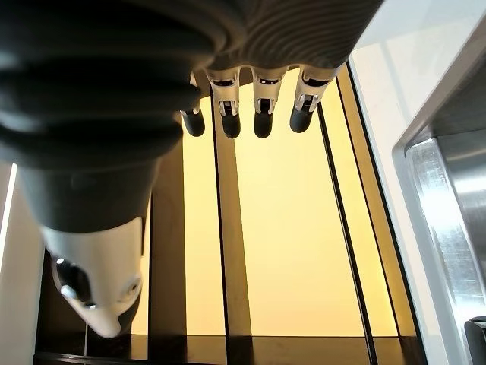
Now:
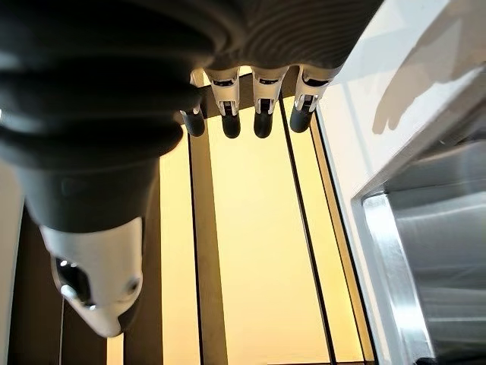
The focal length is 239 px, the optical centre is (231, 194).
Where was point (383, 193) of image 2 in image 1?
[431, 137]
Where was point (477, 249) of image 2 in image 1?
out of view
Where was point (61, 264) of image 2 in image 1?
on the gripper
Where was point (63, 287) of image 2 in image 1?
on the gripper
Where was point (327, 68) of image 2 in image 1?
on the gripper
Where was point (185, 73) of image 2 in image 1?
on the gripper
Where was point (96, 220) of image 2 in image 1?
on the gripper
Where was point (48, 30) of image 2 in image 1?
on the gripper
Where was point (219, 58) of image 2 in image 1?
on the gripper
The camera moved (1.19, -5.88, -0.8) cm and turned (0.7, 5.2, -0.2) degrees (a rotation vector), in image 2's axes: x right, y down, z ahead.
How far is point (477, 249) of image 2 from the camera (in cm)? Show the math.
Match in image 1: out of view, so can't triangulate
Depth by eye ≈ 27.7 cm
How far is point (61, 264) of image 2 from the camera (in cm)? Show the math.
Match in image 1: it moves with the camera, so can't triangulate
Depth by eye ≈ 7.2 cm
